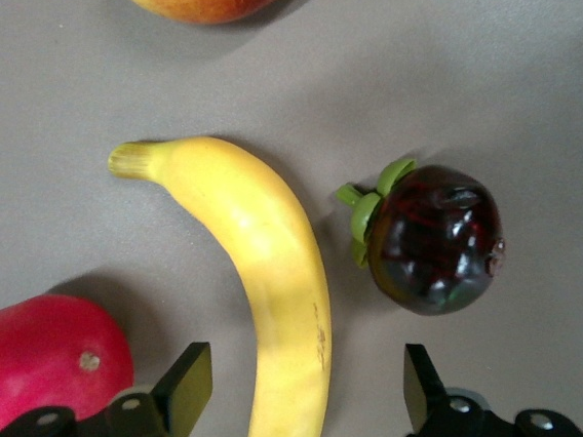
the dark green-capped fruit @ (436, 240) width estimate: 5 cm
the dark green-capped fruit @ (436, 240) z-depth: 15 cm
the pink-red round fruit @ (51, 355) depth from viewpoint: 16 cm
